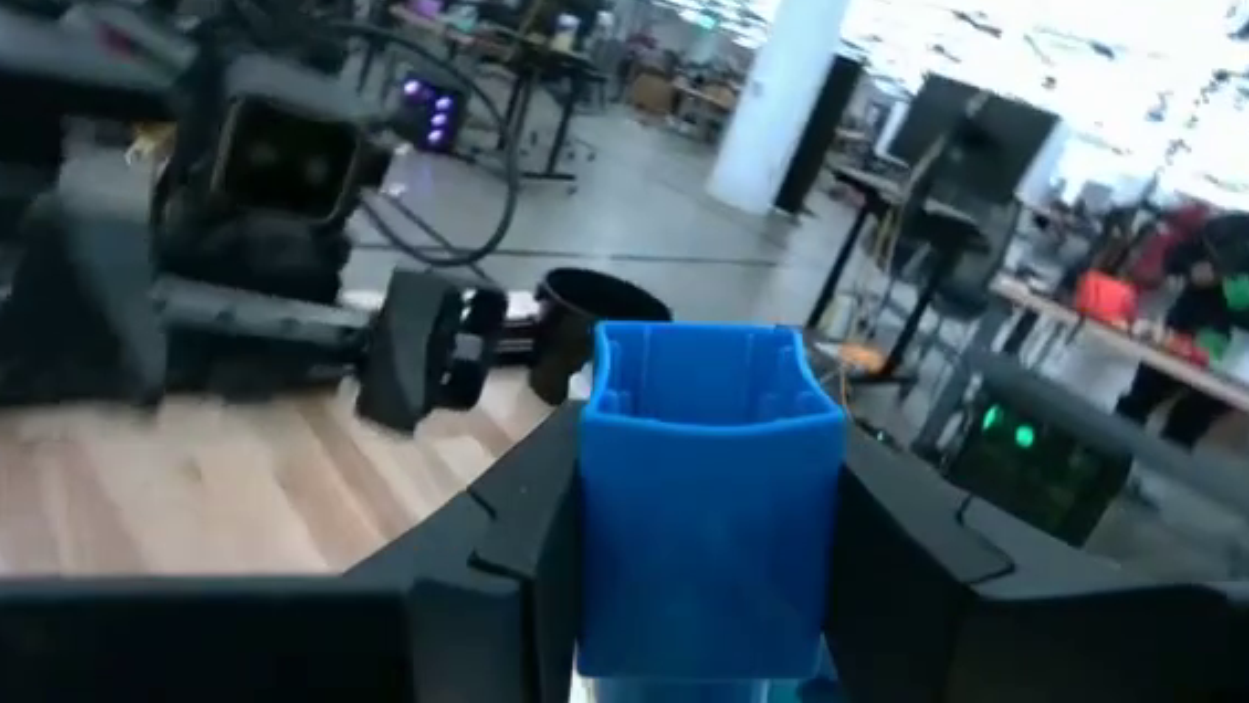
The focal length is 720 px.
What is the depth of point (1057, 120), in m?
2.97
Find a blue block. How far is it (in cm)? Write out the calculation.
Pixel: (701, 591)
Edges: (584, 497), (831, 508)
Span in pixels = sqrt((831 - 584)^2 + (508 - 497)^2) = 247 px
True span: about 2.9 cm
Depth = focal length * true span / span in pixels = 720 * 2.9 / 247 = 8.5 cm
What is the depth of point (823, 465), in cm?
8.4
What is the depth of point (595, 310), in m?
0.82
